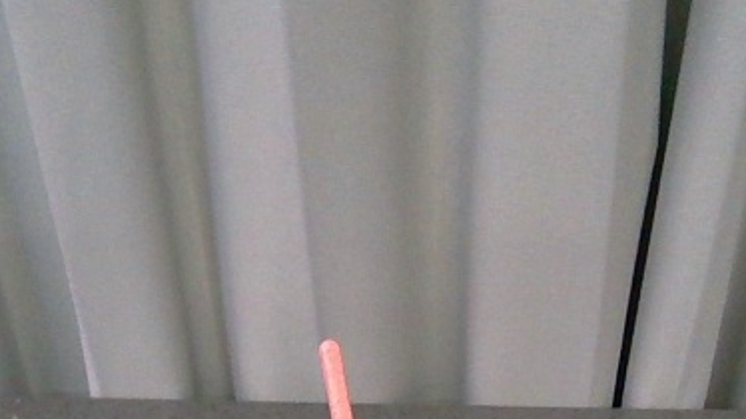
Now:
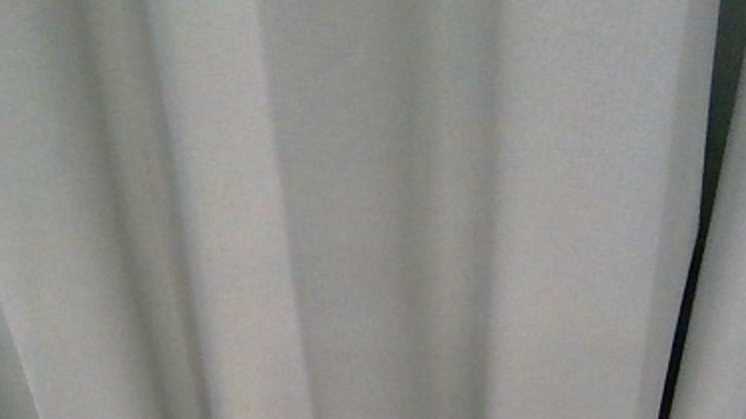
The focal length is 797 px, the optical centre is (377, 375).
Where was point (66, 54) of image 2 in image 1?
out of view
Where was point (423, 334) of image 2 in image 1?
[414, 234]
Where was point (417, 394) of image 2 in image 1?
[408, 291]
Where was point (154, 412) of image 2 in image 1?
[174, 304]
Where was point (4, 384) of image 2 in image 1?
[42, 280]
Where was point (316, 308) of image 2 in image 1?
[318, 201]
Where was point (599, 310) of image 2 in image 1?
[567, 208]
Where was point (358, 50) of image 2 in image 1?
out of view
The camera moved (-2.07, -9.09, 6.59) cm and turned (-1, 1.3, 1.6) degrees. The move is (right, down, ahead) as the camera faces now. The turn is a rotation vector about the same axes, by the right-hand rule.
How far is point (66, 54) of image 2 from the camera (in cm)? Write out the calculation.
Match in image 1: out of view, so can't triangulate
Estimated depth ≈ 42.6 cm
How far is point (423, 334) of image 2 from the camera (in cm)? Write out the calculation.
Match in image 1: (414, 234)
Lens distortion: small
Without the rotation = (414, 234) rotated by (1, -1.3, -1.6) degrees = (392, 219)
Disparity in y = 219 - 334 = -115 px
Pixels from centre = 219 - 375 = -156 px
Depth = (focal length * move down - pixels from centre * move ahead) / disparity = (797 * (-9.09) - (-156) * 6.59) / (-115) = (-7244.73 - (-1028.04)) / (-115) = -6216.69 / (-115) = 54.1 cm
